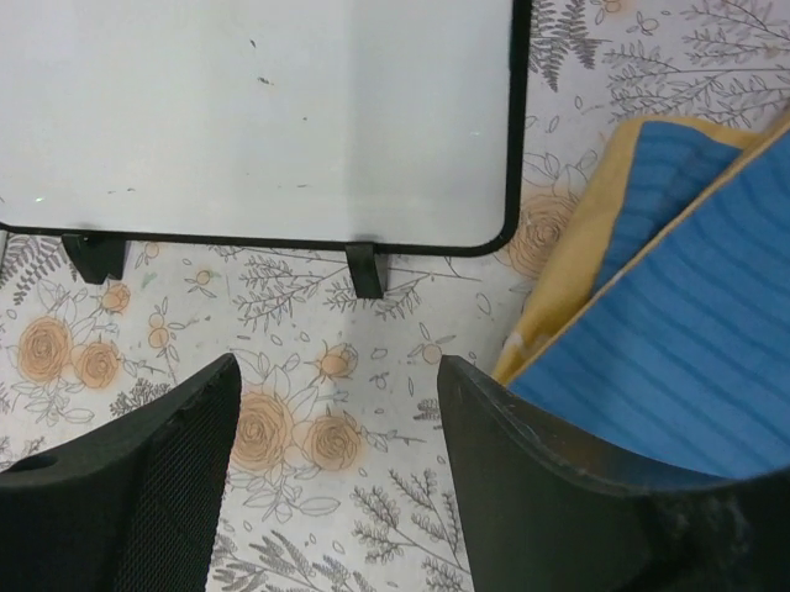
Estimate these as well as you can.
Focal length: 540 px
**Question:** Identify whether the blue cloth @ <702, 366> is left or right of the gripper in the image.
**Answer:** right

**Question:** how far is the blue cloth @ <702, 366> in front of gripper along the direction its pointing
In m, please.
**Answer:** about 0.028 metres

